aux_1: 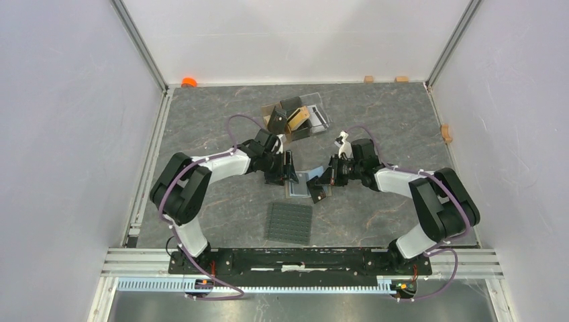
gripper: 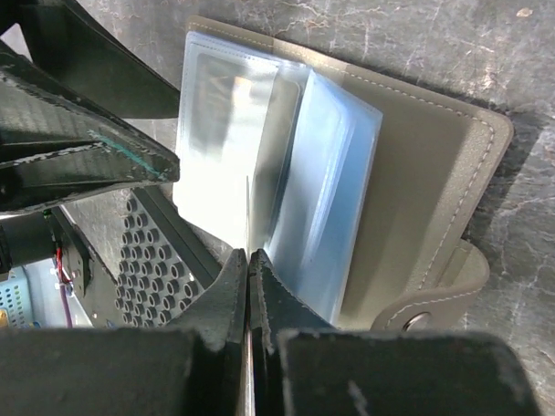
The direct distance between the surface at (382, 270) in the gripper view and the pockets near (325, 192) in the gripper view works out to 3.9cm.
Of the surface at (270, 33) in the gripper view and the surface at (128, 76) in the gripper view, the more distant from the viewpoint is the surface at (128, 76) in the gripper view.
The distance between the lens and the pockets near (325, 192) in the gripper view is 13.6cm.
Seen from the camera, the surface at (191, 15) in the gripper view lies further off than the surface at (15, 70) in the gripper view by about 7.8cm.
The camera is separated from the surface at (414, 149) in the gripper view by 13.3cm.
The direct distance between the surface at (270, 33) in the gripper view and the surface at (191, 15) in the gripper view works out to 6.3cm.
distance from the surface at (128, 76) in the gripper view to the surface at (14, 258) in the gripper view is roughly 35.7cm
